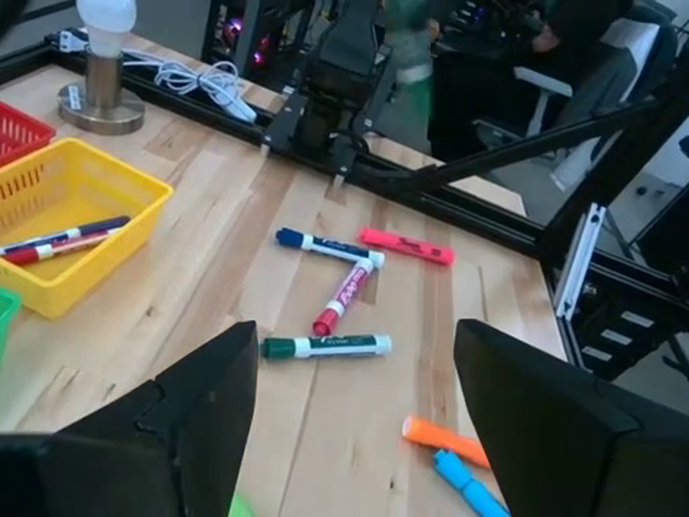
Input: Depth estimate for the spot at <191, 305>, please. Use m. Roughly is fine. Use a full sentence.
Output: The distance from the camera to the spot at <191, 305> is 0.39 m.
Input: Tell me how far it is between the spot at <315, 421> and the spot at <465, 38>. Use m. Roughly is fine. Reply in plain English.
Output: Straight-line distance, the spot at <315, 421> to the spot at <465, 38>: 2.18 m.
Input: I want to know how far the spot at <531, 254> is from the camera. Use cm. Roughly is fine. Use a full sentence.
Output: Relative to the camera, the spot at <531, 254> sits at a depth of 67 cm.
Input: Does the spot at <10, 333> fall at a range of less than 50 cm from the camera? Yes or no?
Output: Yes.
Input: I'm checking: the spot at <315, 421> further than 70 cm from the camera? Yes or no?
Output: No.
